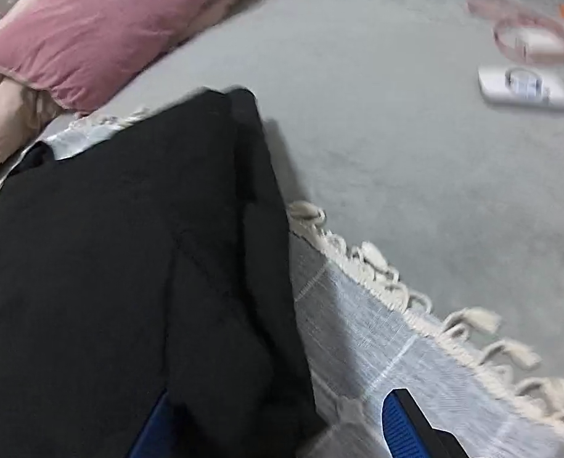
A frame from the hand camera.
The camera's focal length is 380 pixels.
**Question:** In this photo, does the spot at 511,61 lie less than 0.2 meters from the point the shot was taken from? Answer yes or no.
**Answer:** no

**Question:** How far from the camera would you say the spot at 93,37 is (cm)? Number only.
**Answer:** 58

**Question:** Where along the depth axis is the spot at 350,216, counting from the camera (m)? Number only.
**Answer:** 0.29

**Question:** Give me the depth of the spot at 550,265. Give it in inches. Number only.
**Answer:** 8

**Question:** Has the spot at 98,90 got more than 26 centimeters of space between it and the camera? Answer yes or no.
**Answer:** yes

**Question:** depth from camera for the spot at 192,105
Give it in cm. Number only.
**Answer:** 25

